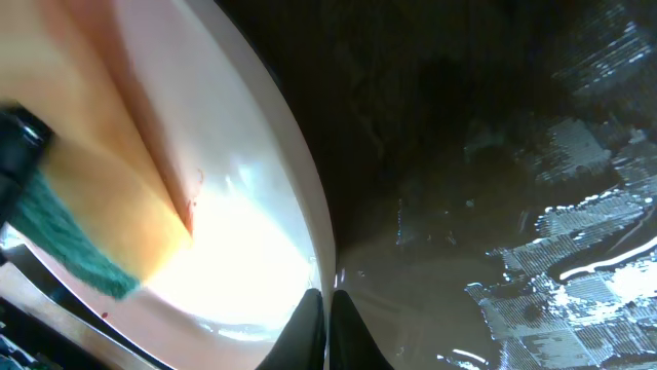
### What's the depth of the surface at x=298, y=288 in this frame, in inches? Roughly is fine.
4 in

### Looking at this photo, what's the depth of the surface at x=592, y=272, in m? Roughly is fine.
0.07 m

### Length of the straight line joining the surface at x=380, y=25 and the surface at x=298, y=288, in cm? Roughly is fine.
8 cm

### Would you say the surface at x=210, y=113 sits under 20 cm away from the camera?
yep

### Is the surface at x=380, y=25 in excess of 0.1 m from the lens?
nope

